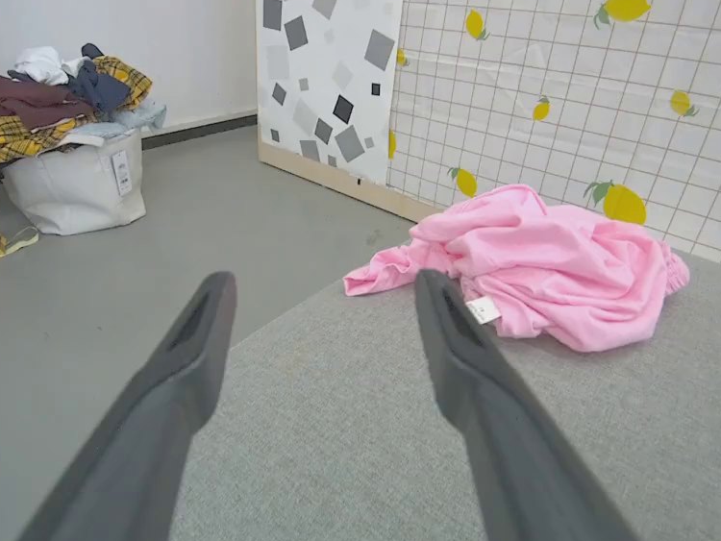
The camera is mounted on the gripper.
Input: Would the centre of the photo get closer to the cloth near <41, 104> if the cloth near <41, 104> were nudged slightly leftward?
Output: no
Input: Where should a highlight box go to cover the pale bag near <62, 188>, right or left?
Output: left
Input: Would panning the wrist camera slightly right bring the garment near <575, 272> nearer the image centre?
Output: yes
